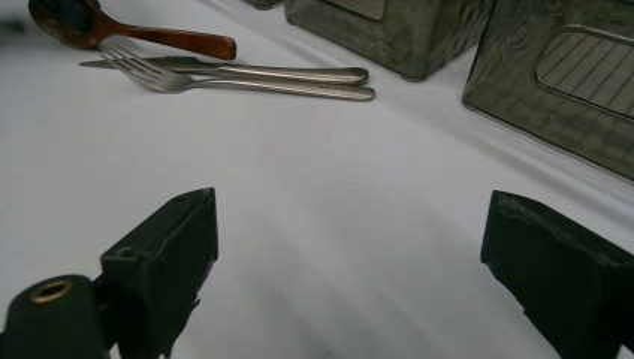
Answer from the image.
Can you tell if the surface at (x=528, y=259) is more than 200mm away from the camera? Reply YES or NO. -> NO
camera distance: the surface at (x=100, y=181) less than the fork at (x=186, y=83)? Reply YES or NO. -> YES
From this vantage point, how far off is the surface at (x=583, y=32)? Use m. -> roughly 0.145m
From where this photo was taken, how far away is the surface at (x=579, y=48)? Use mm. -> roughly 233mm
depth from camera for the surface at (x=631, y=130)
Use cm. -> roughly 15.0cm
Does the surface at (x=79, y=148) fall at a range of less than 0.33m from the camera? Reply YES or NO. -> YES
